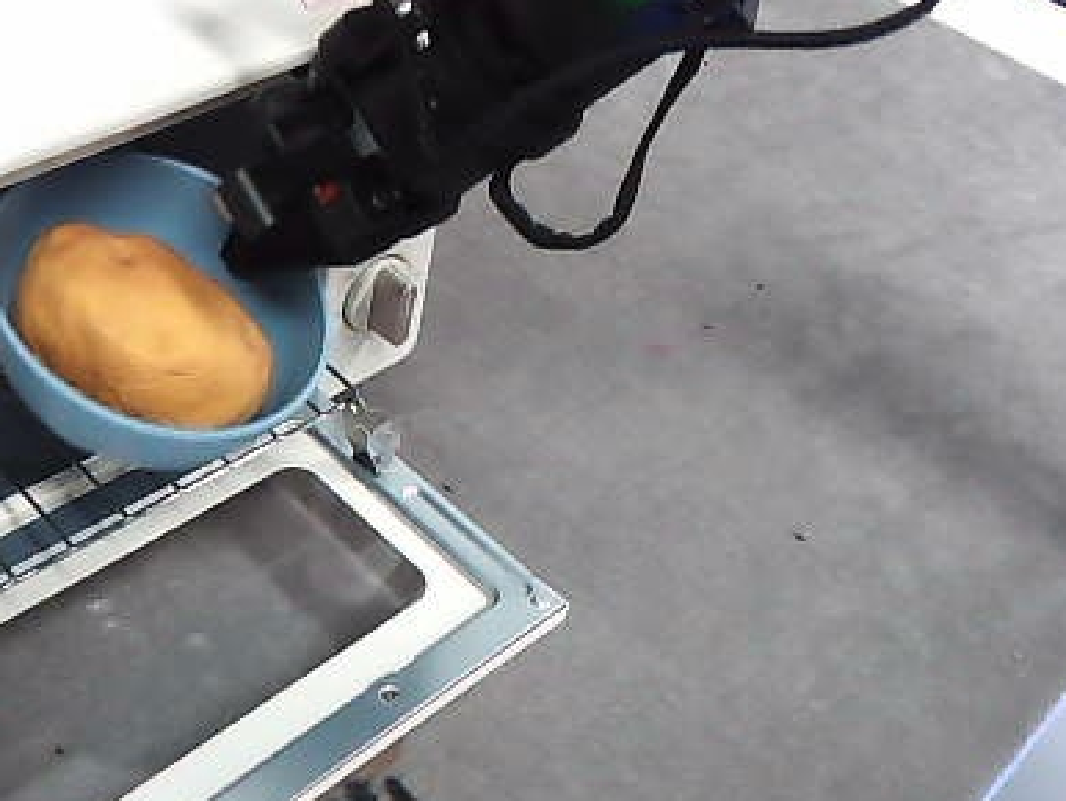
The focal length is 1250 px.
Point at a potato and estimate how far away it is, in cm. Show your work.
Location: (114, 310)
Opposite edges: (26, 269), (268, 391)
Size in pixels = √((268 − 26)² + (391 − 269)²) = 271 px
Actual size ≈ 9.5 cm
Depth = focal length × actual size / size in pixels = 1250 × 9.5 / 271 = 43.8 cm
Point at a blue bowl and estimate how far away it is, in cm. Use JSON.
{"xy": [120, 191], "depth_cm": 46.2}
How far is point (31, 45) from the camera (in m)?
0.402
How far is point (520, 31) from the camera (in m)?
0.364
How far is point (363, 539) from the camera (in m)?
0.560
